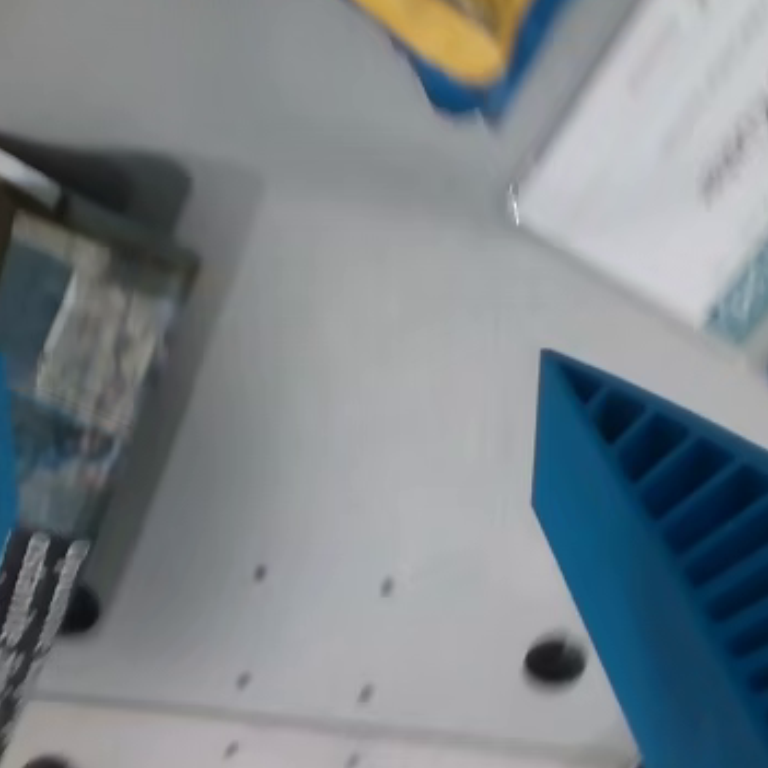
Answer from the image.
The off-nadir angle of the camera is 24 deg.
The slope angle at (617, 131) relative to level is 1 deg.
